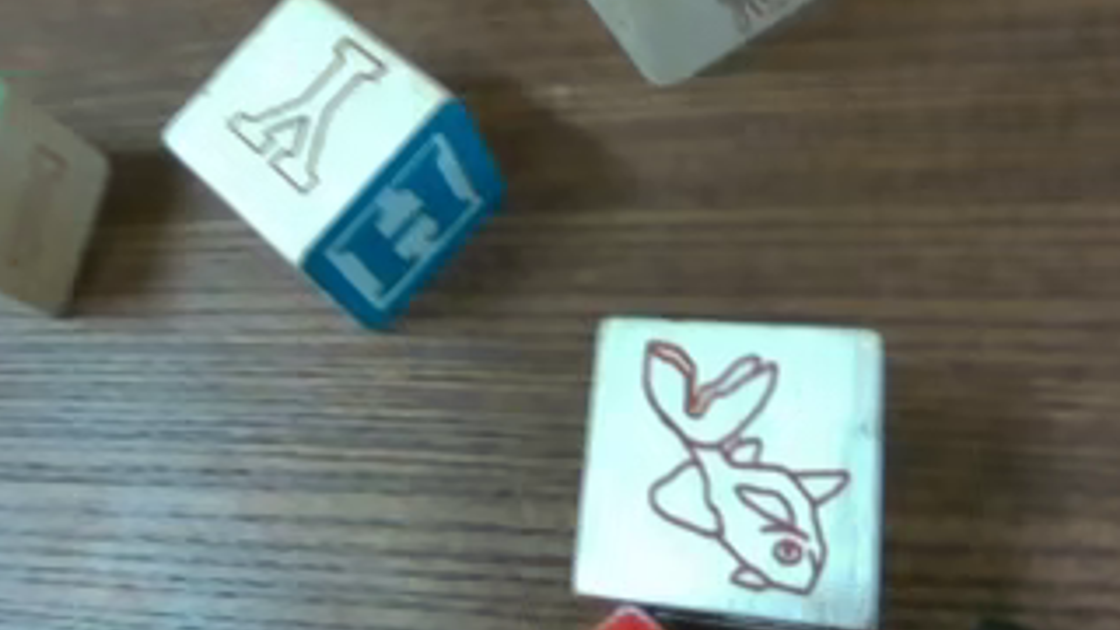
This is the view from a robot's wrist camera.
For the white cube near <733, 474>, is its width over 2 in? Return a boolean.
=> false
